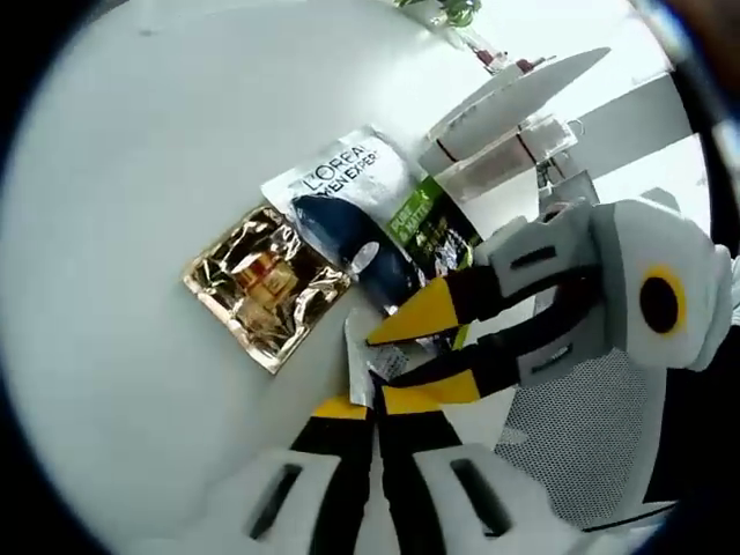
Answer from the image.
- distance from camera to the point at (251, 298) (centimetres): 10.1
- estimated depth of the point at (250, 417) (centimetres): 8.8
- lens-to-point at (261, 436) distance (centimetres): 8.8
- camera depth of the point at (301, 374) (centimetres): 10.6
